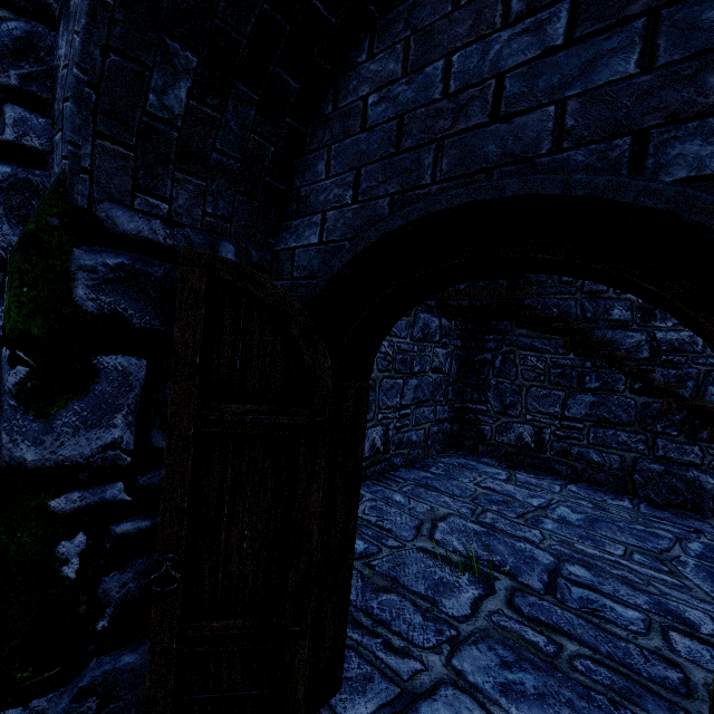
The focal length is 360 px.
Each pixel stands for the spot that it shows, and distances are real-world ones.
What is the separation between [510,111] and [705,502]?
25.4ft

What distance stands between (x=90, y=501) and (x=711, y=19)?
2.91 m

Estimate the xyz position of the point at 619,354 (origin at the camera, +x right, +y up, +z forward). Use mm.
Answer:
(3812, 40, 5180)

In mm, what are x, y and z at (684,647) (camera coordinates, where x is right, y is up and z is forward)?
(2762, -2452, 3012)

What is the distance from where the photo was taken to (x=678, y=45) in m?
1.09

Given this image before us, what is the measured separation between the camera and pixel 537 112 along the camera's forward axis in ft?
4.40

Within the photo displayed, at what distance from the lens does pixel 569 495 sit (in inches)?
249

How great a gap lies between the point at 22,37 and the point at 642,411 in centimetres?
896

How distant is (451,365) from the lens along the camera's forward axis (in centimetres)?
823

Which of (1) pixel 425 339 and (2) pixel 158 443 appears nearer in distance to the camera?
(2) pixel 158 443

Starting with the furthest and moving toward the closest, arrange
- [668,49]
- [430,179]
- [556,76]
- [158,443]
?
[158,443]
[430,179]
[556,76]
[668,49]

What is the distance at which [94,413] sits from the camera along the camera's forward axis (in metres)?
1.67

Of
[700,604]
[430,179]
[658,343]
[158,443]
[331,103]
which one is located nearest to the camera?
[430,179]

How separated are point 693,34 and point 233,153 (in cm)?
193

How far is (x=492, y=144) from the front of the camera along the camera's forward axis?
1443 mm

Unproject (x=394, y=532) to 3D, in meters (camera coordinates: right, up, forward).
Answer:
(0.47, -2.20, 4.47)

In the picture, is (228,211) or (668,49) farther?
(228,211)

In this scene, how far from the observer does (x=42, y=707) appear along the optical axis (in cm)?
162

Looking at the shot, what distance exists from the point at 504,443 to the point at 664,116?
25.8 ft

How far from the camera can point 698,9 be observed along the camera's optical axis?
1.06 meters

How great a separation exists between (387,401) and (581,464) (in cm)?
423

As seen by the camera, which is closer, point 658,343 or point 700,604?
point 700,604

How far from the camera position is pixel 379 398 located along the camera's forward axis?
620 centimetres
